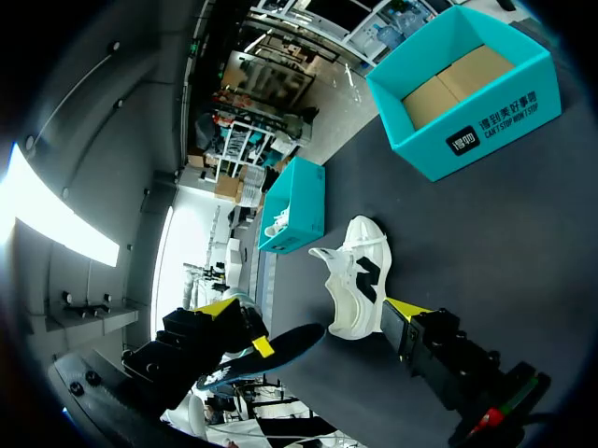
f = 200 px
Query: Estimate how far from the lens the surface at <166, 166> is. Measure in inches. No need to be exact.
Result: Close to 156 inches.
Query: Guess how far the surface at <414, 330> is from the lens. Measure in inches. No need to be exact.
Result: Approximately 3 inches.
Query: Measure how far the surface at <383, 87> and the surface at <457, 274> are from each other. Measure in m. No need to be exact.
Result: Roughly 0.49 metres in a straight line.
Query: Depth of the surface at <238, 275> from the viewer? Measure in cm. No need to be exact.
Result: Around 209 centimetres.
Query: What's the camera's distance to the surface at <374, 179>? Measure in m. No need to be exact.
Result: The camera is 0.51 metres from the surface at <374, 179>.
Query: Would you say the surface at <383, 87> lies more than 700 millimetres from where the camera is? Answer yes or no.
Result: no
